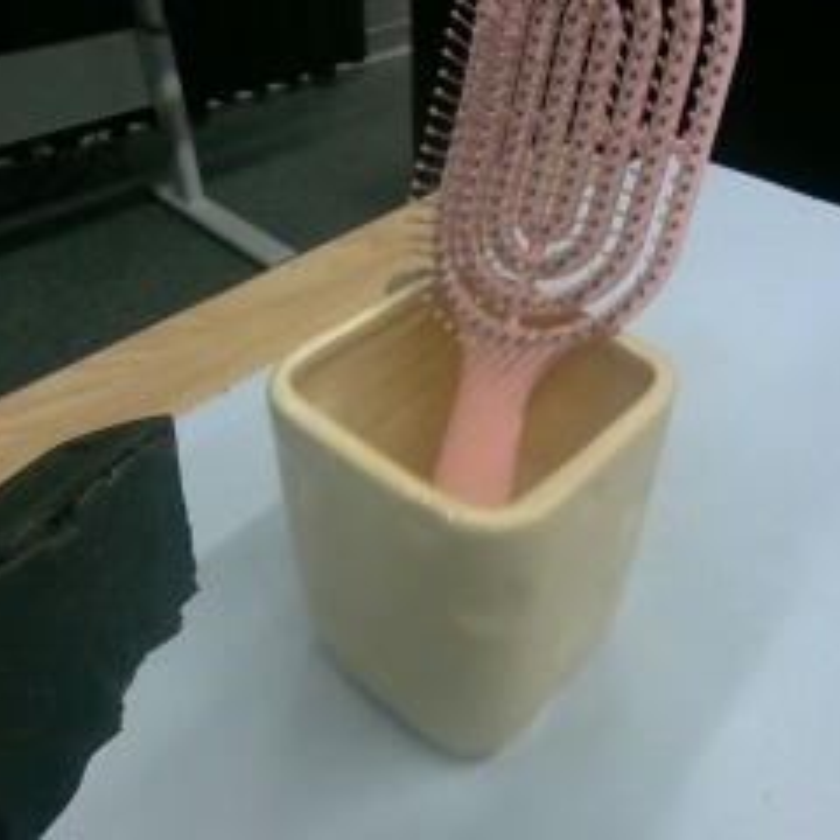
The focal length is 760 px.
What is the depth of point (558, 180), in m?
0.192
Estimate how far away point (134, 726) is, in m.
0.232
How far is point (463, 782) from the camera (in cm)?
22.5
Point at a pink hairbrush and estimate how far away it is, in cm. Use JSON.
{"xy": [572, 194], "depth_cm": 19.3}
